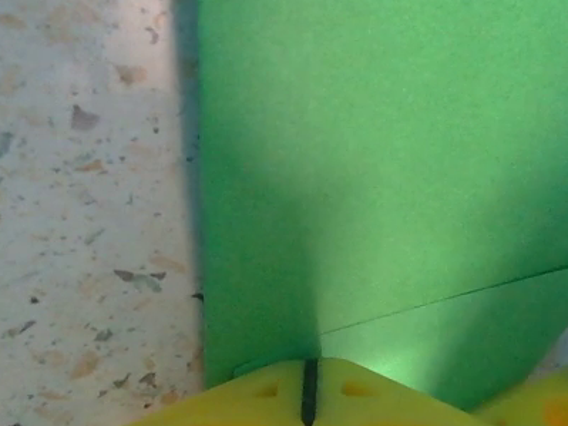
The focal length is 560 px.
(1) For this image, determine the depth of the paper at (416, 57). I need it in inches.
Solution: It's roughly 3.1 inches from the lens.
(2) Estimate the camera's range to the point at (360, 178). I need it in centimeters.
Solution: Maybe 8.2 centimeters.
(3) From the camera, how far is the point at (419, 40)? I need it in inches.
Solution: Approximately 3.0 inches.
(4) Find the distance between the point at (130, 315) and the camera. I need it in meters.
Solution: It's roughly 0.076 meters from the lens.
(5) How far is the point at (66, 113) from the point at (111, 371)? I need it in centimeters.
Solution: Estimated: 3.6 centimeters.
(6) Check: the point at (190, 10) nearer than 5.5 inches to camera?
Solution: Yes.
